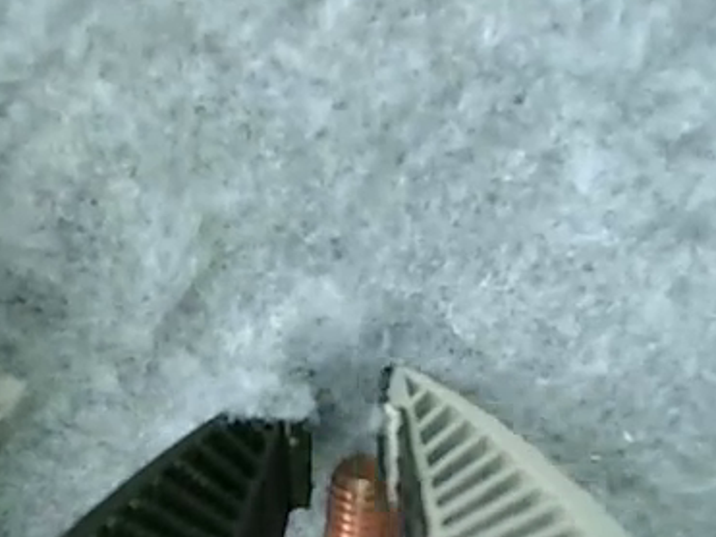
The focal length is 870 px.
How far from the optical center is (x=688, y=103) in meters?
0.100

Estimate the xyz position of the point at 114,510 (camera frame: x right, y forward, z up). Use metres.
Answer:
(-0.027, 0.097, -0.027)

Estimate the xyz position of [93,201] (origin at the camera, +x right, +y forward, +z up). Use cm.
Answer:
(-3.3, 10.8, 0.8)

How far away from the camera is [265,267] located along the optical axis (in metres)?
0.110

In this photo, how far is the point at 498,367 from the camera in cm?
11.3

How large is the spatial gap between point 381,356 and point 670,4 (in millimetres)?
54

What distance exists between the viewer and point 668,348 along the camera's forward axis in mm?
110

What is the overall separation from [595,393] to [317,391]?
0.036 meters

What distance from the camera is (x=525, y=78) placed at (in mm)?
100

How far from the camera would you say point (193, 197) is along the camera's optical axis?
0.352ft

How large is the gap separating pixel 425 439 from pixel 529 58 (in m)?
0.047

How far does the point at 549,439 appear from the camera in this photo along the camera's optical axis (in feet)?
0.380

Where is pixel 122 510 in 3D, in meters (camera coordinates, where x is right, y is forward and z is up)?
(-0.026, 0.097, -0.027)

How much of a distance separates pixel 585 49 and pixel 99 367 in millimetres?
73

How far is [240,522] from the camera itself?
0.099 meters

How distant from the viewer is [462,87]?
10.1cm

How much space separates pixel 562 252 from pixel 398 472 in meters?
0.034
